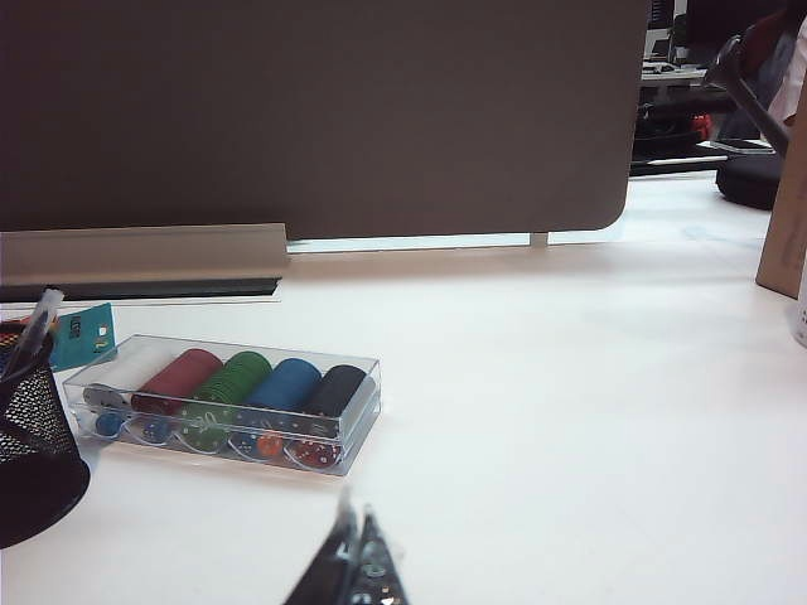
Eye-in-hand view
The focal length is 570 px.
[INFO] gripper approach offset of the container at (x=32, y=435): 167 millimeters
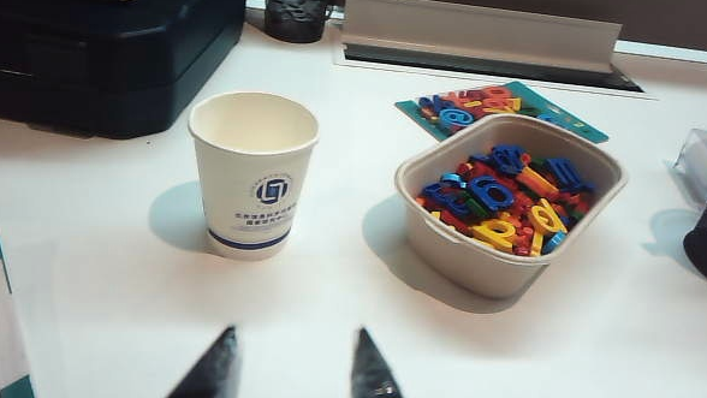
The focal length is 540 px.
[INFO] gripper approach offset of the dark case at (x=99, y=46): 301 millimeters
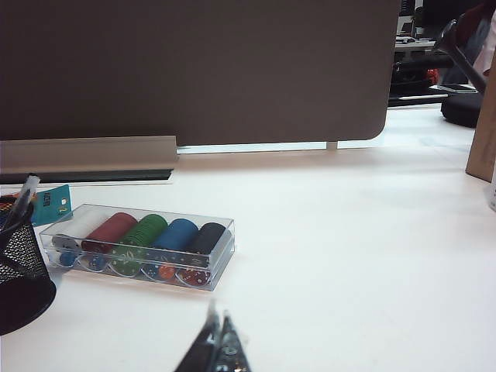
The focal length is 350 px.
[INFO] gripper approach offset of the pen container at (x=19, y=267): 164 millimeters
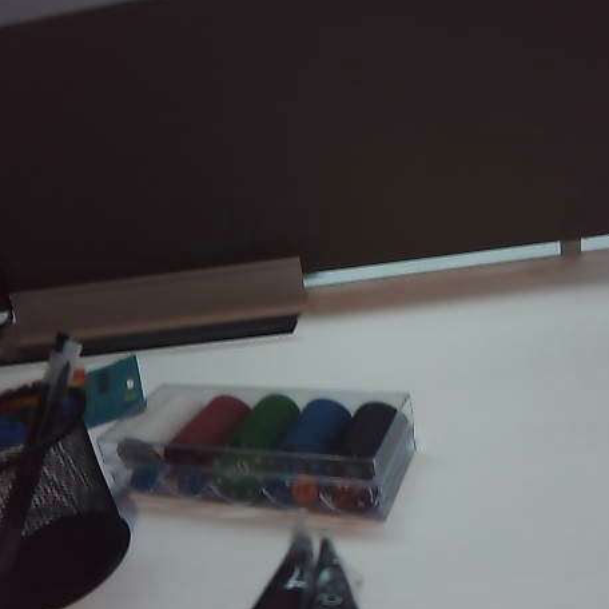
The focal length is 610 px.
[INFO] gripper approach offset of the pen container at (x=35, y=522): 151 millimeters
